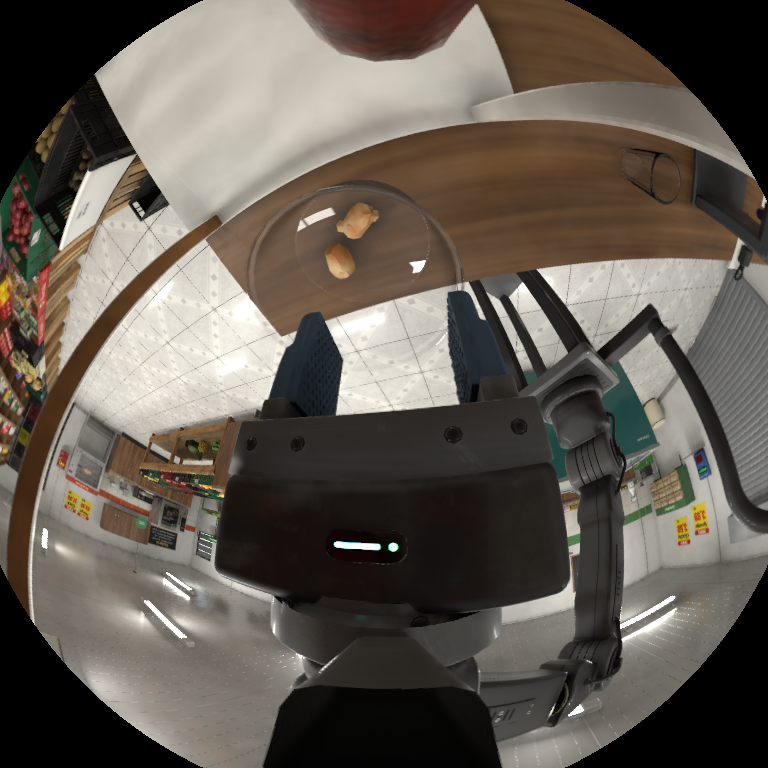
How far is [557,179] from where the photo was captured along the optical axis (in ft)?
0.459

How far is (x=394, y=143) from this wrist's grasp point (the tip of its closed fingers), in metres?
0.160

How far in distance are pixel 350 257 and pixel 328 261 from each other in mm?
20

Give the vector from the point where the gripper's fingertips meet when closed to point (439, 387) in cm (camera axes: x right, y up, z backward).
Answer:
(41.9, -5.5, -178.6)

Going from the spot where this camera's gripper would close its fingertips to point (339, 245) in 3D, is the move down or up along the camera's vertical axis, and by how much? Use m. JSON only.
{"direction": "up", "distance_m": 0.094}

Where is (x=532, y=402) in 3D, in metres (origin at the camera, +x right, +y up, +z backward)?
(0.041, -0.005, -0.062)

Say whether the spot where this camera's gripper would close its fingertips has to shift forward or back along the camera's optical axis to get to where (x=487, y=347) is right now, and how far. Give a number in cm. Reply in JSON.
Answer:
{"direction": "back", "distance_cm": 4.4}

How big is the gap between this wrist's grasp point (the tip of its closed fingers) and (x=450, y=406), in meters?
0.072

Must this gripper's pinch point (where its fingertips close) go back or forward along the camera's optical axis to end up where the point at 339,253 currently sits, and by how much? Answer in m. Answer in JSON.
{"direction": "forward", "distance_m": 0.072}

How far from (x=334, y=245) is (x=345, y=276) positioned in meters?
0.031

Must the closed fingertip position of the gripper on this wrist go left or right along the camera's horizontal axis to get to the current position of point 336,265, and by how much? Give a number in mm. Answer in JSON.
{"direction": "left", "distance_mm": 45}

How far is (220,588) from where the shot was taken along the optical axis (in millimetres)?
3205

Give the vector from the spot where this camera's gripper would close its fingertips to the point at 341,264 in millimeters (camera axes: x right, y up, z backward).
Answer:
(-40, 77, -78)

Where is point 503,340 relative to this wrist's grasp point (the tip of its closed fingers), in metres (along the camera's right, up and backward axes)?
(0.257, 0.066, -0.381)

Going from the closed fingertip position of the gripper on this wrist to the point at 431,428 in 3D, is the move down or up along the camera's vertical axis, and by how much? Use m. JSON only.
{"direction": "down", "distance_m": 0.040}

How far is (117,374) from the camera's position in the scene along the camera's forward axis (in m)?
1.763

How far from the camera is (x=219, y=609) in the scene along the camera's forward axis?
2124 millimetres

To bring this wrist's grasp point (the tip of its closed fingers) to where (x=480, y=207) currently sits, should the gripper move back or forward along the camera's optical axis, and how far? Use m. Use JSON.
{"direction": "forward", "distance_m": 0.050}

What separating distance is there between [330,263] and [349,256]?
0.060 feet

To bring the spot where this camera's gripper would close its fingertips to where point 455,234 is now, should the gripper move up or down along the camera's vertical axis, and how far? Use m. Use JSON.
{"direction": "up", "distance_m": 0.110}
